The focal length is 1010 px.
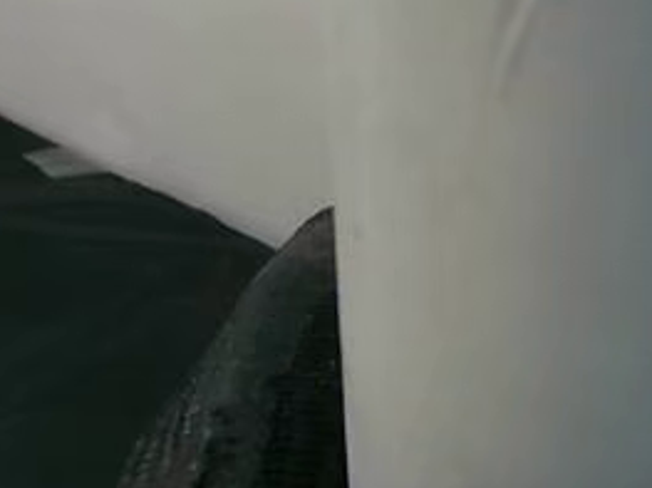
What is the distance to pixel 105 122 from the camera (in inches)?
31.69

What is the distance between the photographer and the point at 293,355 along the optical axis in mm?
71

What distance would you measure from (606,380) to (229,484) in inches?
0.93

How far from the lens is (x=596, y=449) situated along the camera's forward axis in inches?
2.20

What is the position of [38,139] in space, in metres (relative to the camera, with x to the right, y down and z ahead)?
(-0.225, -0.084, 0.834)

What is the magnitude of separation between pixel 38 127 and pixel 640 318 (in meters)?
0.845

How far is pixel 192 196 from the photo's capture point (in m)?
0.766

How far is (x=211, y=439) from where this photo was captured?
6.7 centimetres

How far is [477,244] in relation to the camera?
0.058 metres

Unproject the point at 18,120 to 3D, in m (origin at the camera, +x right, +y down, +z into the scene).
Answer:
(-0.250, -0.104, 0.870)

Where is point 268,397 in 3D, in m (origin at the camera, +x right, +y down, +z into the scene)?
(-0.004, 0.010, 0.069)

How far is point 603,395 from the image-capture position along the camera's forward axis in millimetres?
56

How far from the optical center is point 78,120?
82.4 centimetres

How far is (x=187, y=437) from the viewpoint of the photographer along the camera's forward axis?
0.226ft
